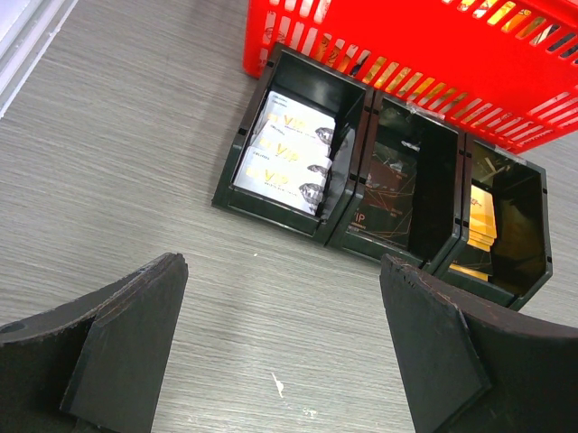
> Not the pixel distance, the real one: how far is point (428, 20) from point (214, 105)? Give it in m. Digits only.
0.235
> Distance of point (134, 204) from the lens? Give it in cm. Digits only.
34.3
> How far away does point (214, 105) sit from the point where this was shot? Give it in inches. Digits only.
16.1
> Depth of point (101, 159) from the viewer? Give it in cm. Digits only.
34.8
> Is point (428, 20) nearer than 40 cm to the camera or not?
Yep.
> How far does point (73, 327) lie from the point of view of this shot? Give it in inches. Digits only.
2.8
